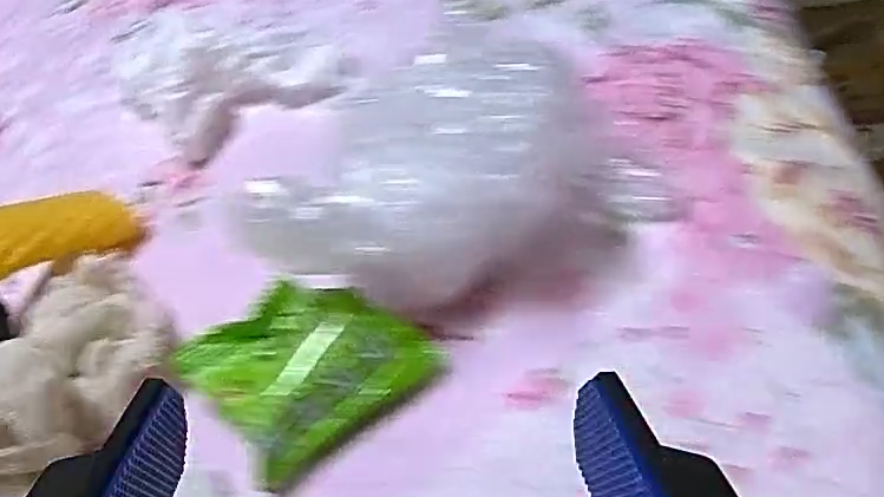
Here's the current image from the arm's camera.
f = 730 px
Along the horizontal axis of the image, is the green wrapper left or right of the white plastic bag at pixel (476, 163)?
Left

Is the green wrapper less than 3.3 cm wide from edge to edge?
No

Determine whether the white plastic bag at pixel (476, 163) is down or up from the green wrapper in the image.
Up

